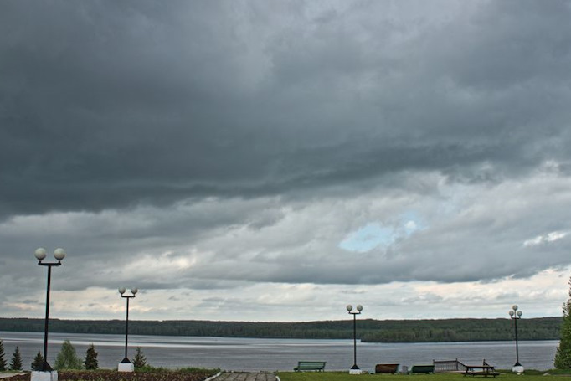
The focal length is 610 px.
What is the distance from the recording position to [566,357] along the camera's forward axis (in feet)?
174

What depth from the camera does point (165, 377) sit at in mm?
25401

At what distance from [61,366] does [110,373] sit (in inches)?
2157

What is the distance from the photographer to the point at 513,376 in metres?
32.8

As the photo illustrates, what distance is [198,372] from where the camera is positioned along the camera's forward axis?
2910cm

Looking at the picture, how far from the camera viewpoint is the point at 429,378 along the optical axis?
2960 cm

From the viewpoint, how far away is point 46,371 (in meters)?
21.1

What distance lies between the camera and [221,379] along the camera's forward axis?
86.1 feet

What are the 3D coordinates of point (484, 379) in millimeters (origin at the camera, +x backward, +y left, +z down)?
(-29414, -9447, 9005)

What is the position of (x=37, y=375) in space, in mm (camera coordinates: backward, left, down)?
(-20724, 8510, 6337)

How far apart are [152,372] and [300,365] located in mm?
12889

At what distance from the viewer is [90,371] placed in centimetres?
2780

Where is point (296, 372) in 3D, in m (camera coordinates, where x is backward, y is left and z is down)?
(-35.56, -0.64, 10.55)

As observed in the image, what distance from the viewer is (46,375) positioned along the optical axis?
20810 mm
